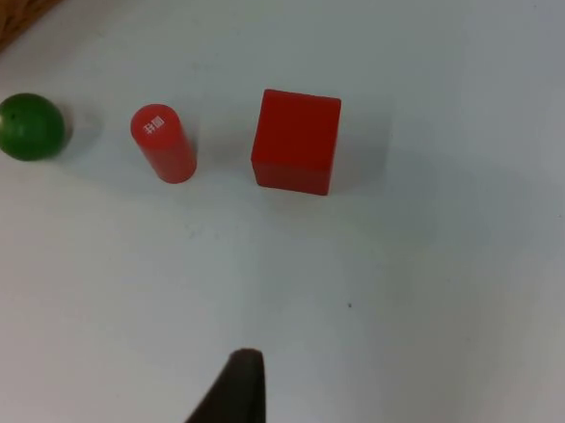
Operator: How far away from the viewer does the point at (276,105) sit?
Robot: 35.6 cm
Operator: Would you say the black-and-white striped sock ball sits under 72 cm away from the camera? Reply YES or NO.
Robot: This photo doesn't show any black-and-white striped sock ball.
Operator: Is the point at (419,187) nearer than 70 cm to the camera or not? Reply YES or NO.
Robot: YES
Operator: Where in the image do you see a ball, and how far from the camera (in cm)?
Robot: (27,127), 37.5 cm
